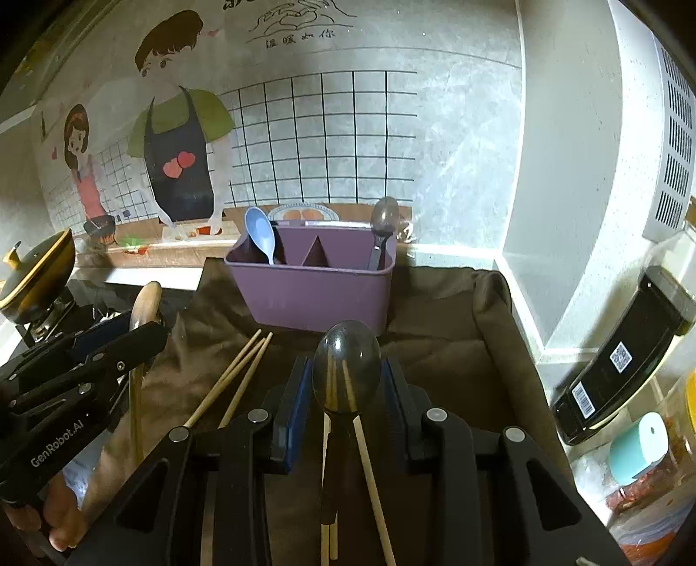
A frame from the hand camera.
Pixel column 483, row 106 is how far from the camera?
24.5 cm
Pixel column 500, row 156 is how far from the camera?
28.2 cm
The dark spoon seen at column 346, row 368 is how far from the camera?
11.3 cm
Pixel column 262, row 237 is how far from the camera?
32.4 cm
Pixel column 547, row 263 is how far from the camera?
23.2 cm
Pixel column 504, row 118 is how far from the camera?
24.7 cm
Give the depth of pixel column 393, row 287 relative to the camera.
37.8 cm
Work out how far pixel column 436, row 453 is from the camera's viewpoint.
6.5 cm
